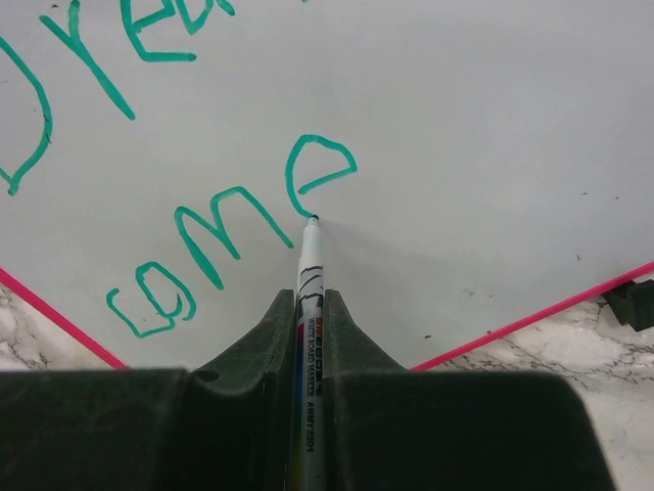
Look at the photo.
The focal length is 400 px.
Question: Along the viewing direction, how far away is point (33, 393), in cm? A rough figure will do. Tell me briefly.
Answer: The estimated depth of point (33, 393) from the camera is 4 cm.

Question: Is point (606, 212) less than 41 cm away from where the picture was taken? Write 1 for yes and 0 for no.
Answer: 1

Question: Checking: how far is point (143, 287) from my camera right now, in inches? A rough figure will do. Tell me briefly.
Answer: Looking through the camera, point (143, 287) is about 8 in away.

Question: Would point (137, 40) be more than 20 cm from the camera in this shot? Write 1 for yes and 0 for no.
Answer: 0

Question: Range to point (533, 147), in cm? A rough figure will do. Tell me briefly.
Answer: The camera sees point (533, 147) at a depth of 18 cm.

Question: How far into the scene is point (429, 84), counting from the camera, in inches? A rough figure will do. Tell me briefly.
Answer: Point (429, 84) sits 6 in from the camera.

